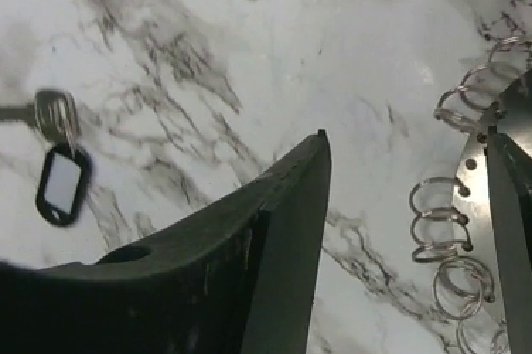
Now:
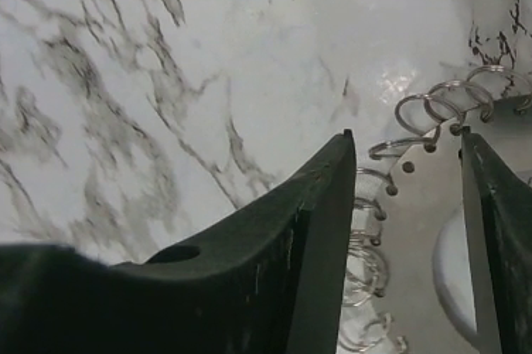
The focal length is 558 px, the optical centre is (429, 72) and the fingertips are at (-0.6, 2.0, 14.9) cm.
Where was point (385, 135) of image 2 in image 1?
[440, 144]
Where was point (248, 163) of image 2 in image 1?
[334, 215]
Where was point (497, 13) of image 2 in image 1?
out of view
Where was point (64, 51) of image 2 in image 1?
[159, 169]
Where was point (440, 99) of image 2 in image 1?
[474, 87]
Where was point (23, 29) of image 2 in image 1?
[124, 162]
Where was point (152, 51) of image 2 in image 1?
[225, 143]
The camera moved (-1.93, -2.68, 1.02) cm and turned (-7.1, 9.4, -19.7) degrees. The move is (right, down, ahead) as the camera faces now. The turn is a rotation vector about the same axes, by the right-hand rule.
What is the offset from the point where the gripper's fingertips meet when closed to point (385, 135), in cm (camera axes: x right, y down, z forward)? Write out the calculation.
In image 1: (440, 144)
Lens distortion: small
Without the rotation = (440, 144) rotated by (7.1, -9.4, 19.7) degrees = (337, 60)
Disparity in y = 60 - 135 = -75 px
Pixels from centre = 60 - 72 = -12 px
Depth = (focal length · move down - pixels from centre · move ahead) / disparity = (558 · (-2.68) - (-12) · 1.02) / (-75) = (-1495.44 - (-12.24)) / (-75) = -1483.2 / (-75) = 19.8 cm
Right of the camera = (x - centre x) · depth / focal length = (385 - 429) · 19.8 / 558 = -1.6 cm
Down from the camera = (y - centre y) · depth / focal length = (135 - 72) · 19.8 / 558 = 2.2 cm
From the fingertips = (right, down, depth) - fingertips = (-1.6, 2.2, 19.8) - (-0.6, 2.0, 14.9) = (-1.0, 0.2, 4.9) cm
Would closing now pinch that exact spot? no
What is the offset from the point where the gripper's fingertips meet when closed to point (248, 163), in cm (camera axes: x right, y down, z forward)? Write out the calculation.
In image 1: (334, 215)
Lens distortion: small
Without the rotation = (334, 215) rotated by (7.1, -9.4, 19.7) degrees = (208, 92)
Disparity in y = 92 - 163 = -71 px
Pixels from centre = 92 - 72 = 20 px
Depth = (focal length · move down - pixels from centre · move ahead) / disparity = (558 · (-2.68) - 20 · 1.02) / (-71) = (-1495.44 - 20.4) / (-71) = -1515.84 / (-71) = 21.3 cm
Right of the camera = (x - centre x) · depth / focal length = (248 - 429) · 21.3 / 558 = -6.9 cm
Down from the camera = (y - centre y) · depth / focal length = (163 - 72) · 21.3 / 558 = 3.5 cm
From the fingertips = (right, down, depth) - fingertips = (-6.9, 3.5, 21.3) - (-0.6, 2.0, 14.9) = (-6.3, 1.5, 6.4) cm
Would closing now pinch that exact spot? no
